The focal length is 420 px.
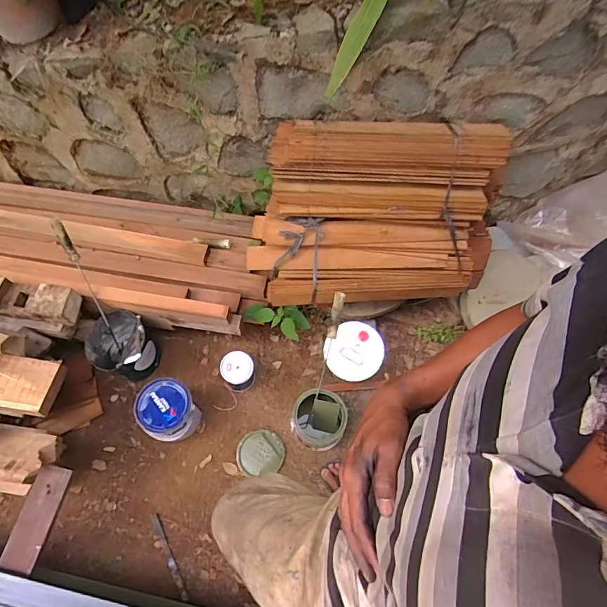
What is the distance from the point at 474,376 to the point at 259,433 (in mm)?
1197

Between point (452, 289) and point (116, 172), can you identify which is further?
point (116, 172)

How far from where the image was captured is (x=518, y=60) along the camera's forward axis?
1.186 m

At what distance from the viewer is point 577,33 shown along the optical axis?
3.726 feet

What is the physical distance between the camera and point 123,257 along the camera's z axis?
1.486m

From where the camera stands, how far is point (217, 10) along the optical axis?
1.117 meters

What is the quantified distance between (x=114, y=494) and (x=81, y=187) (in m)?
1.107

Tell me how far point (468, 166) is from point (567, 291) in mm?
1034

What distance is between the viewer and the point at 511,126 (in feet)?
4.462

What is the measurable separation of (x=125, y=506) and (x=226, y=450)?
0.344 metres

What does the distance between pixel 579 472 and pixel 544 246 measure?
5.720 feet

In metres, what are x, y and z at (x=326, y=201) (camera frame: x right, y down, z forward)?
(0.067, -0.297, 1.220)

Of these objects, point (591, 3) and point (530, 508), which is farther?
point (591, 3)

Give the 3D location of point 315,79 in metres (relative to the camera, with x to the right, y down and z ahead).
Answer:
(0.033, -0.629, 1.172)

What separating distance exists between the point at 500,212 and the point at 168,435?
1.545 metres

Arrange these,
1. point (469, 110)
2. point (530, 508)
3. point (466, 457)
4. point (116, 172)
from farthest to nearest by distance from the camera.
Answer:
point (116, 172) → point (469, 110) → point (466, 457) → point (530, 508)

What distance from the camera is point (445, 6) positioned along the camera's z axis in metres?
1.074

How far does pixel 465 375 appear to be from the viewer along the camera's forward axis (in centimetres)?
34.1

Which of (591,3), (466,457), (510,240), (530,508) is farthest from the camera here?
(510,240)

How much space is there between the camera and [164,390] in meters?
1.260

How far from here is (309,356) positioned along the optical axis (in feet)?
5.079

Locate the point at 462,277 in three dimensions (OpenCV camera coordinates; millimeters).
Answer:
(512, -83, 1343)

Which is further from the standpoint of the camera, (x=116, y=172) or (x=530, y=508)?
(x=116, y=172)
